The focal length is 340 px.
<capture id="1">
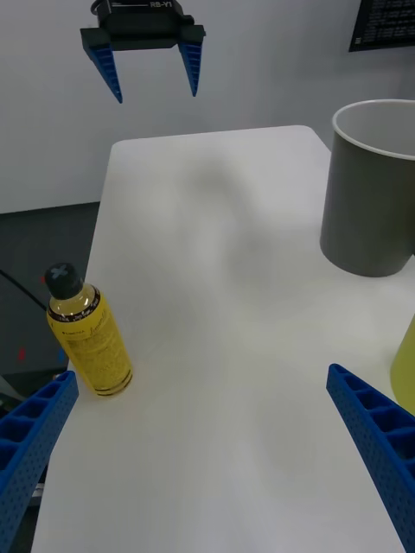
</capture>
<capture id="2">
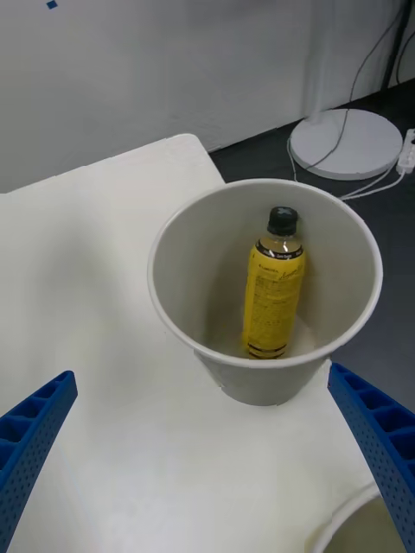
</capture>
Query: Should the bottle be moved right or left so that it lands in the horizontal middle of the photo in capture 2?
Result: left
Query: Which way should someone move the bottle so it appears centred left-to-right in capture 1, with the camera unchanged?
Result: right
